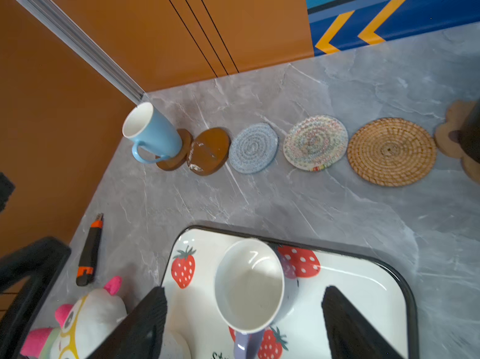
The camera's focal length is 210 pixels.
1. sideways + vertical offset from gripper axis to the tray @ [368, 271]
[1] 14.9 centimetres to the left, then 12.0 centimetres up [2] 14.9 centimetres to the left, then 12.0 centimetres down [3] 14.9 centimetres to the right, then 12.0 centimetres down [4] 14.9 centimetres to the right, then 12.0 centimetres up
[3] 14.9 centimetres to the right, then 12.0 centimetres down
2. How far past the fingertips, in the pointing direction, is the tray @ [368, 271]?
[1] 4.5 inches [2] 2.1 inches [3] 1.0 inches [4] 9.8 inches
[1] 4.5 inches
